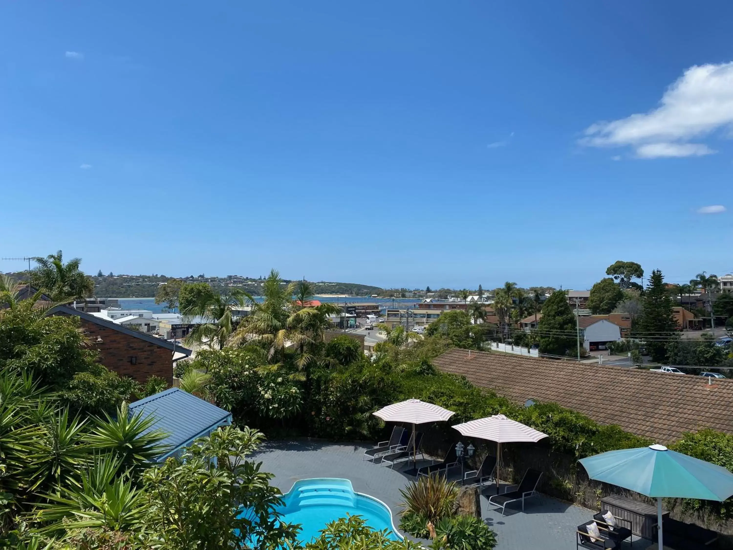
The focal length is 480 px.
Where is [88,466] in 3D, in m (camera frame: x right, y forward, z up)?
(-3.52, 6.14, -2.42)

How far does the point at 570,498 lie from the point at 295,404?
7.98 meters

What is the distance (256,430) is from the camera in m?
4.76

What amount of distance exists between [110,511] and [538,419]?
29.0 feet

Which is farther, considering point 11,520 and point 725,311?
point 725,311

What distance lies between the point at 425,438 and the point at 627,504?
230 inches

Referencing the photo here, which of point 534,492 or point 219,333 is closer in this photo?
point 534,492

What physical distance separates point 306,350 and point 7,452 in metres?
10.6

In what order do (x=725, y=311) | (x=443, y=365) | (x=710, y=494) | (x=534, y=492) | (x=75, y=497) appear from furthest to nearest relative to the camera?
(x=725, y=311), (x=443, y=365), (x=534, y=492), (x=710, y=494), (x=75, y=497)

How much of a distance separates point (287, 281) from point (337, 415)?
670 cm

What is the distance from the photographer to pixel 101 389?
8398 millimetres

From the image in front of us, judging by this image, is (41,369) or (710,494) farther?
(41,369)

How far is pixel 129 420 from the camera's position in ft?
25.7

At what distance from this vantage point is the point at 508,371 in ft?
55.5

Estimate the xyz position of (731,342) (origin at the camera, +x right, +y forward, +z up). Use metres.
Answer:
(38.42, 50.91, -7.10)

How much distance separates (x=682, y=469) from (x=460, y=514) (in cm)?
395

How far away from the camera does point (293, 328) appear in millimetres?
16625

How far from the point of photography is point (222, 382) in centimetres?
1512

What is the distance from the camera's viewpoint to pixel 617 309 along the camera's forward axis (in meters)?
78.6

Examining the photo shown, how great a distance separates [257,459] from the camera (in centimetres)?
1366

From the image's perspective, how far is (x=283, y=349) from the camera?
16.4 meters

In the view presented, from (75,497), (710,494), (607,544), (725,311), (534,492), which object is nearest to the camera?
(75,497)

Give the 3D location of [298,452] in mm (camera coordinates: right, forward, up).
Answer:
(-2010, 14305, -5251)
